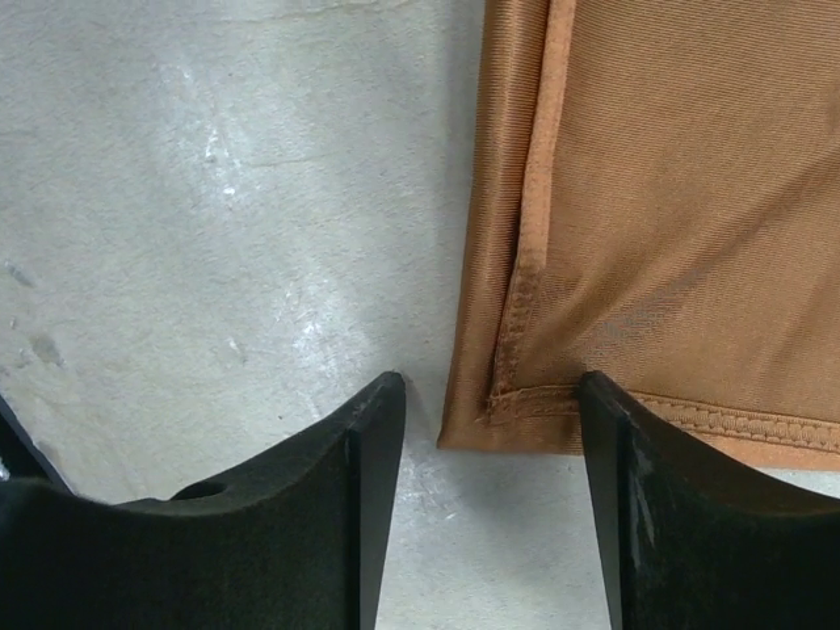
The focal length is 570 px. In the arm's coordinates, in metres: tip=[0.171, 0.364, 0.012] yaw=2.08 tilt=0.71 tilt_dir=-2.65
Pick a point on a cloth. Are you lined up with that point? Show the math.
Cloth: pixel (755, 222)
Where the gripper would land if it went straight down: (491, 382)
Error right in the picture ≈ 0.066 m
Error up in the picture ≈ 0.042 m
Picture right, in the arm's axes = (cos(yaw), sin(yaw)) = (cos(2.08), sin(2.08)) = (-0.487, 0.873)
Picture up, in the arm's axes = (-sin(yaw), cos(yaw)) = (-0.873, -0.487)
Move = error right × picture right + error up × picture up = 0.066 × (-0.487, 0.873) + 0.042 × (-0.873, -0.487) = (-0.069, 0.037) m
Goal = tip + move = (0.171, 0.364) + (-0.069, 0.037) = (0.102, 0.401) m
Distance to move = √((-0.069)² + 0.037²) = 0.078 m
Lined up (within 0.02 m)? 0.078 ≥ 0.02, so no
